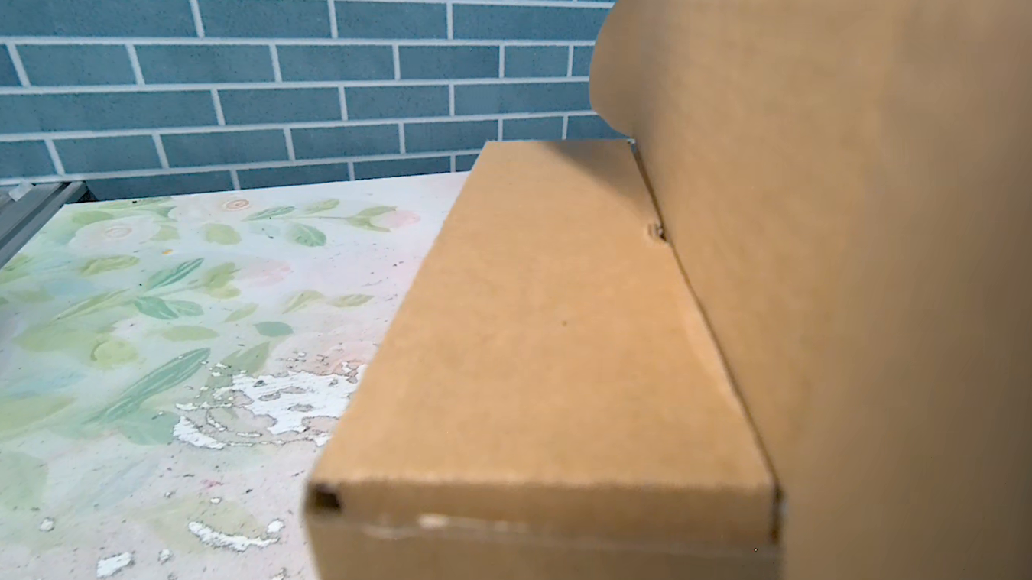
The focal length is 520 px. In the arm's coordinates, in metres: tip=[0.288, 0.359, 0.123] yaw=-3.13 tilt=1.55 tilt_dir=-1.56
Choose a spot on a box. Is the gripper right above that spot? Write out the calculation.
Box: at (622, 363)
Where the gripper would land: (525, 570)
Error right in the image ≈ 0.011 m
Error up in the image ≈ -0.005 m (measured parallel to the ground, though from here the point appears above the landing spot)
Image right, in the arm's axes = (cos(yaw), sin(yaw)) = (cos(-3.13), sin(-3.13)) = (-1.000, -0.012)
Image up, in the arm's axes = (-sin(yaw), cos(yaw)) = (0.012, -1.000)
Move = error right × image right + error up × image up = 0.011 × (-1.000, -0.012) + (-0.005) × (0.012, -1.000) = (-0.011, 0.005) m
Target = tip + move = (0.288, 0.359) + (-0.011, 0.005) = (0.277, 0.364) m
Length of the move = √((-0.011)² + 0.005²) = 0.012 m
Lined up (within 0.02 m)? 0.012 < 0.02, so yes
